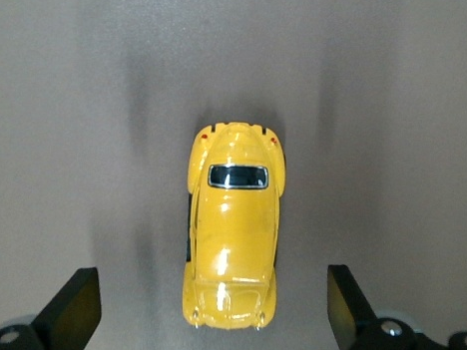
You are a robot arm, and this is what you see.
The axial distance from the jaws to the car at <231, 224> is 0.02 m.
